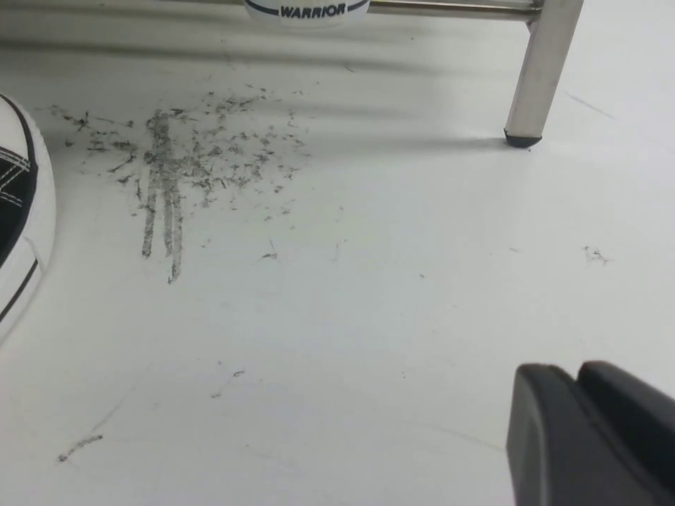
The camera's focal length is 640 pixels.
What is the Euclidean distance between the spot at pixel (475,204) and the spot at pixel (249,60)? I need it in meters.
Answer: 0.205
Tell me how far into the scene the spot at pixel (475,204) sits, measured from the camera. I need it in meters.
Answer: 0.351
Determine whether the spot at pixel (580,270) or the spot at pixel (105,120) is closer to the camera.
Answer: spot at pixel (580,270)
Taking depth into account, what's the distance between the spot at pixel (580,270) and the spot at pixel (88,66)? I need it in meters.
Answer: 0.341
Which object, the spot at pixel (88,66) or the spot at pixel (643,30), has more distance to the camera?
Answer: spot at pixel (643,30)
What's the additional depth of the spot at pixel (249,60) compared with the spot at pixel (149,431)? I need it in meters.
Answer: 0.217
Give me the direct distance from the spot at pixel (643,30) to the spot at pixel (105,120). I need it in meters.
Answer: 0.422
